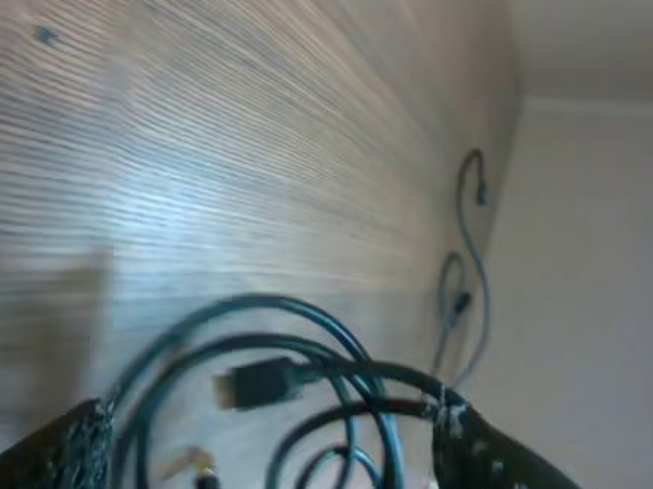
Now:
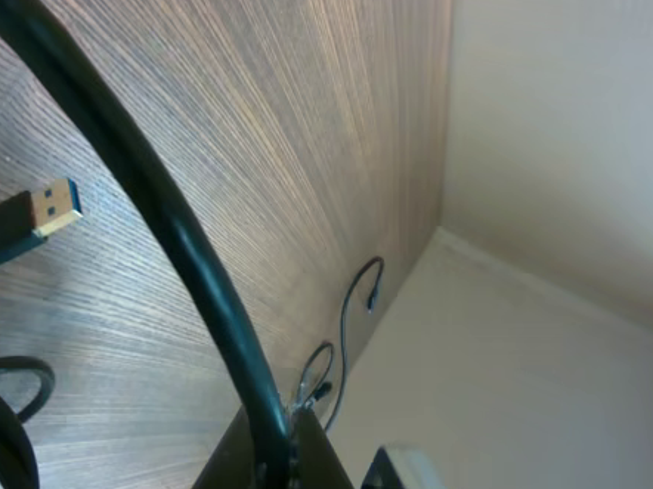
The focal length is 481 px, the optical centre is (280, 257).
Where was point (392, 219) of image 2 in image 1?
[477, 103]
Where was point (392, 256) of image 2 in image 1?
[486, 142]
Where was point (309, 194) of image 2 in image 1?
[393, 104]
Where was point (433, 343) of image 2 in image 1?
[560, 218]
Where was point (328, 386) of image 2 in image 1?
[467, 296]
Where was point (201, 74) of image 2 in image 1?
[262, 13]
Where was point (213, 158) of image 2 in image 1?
[299, 98]
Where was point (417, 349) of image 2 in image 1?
[544, 230]
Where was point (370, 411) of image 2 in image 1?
[516, 308]
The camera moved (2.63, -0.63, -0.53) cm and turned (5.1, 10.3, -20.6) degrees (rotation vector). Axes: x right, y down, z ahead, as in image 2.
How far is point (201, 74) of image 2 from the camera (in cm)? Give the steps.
Match in image 1: (262, 13)
Lens distortion: small
Corrected for the turn = (262, 13) rotated by (-5.1, -10.3, 20.6) degrees = (256, 56)
Disparity in x = 256 - 201 = 55 px
Pixels from centre = 256 - 280 = -24 px
Depth = (focal length × move right - pixels from centre × move ahead) / disparity = (481 × 2.63 - (-24) × (-0.53)) / 55 = (1265.03 - 12.72) / 55 = 1252.31 / 55 = 22.8 cm
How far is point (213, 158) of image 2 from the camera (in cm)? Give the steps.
Match in image 1: (299, 98)
Lens distortion: small
Corrected for the turn = (299, 98) rotated by (-5.1, -10.3, 20.6) degrees = (261, 145)
Disparity in x = 261 - 213 = 48 px
Pixels from centre = 261 - 280 = -19 px
Depth = (focal length × move right - pixels from centre × move ahead) / disparity = (481 × 2.63 - (-19) × (-0.53)) / 48 = (1265.03 - 10.07) / 48 = 1254.96 / 48 = 26.1 cm
